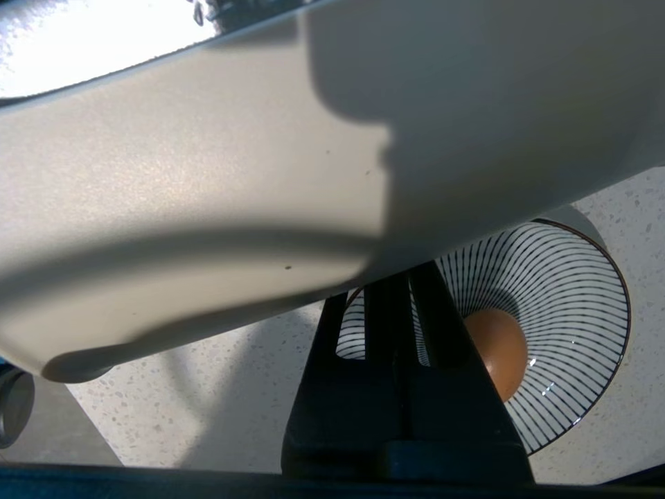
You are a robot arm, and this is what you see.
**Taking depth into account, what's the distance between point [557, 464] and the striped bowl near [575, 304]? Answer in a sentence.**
It's about 16 cm.

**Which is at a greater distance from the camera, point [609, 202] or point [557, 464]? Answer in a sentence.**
Point [557, 464] is more distant.

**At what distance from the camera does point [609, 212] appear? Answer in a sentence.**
The camera is 25 cm from point [609, 212].

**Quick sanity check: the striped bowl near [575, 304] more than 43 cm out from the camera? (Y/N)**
N

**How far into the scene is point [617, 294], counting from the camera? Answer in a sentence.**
Point [617, 294] sits about 24 cm away.

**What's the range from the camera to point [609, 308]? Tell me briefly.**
About 25 cm from the camera.

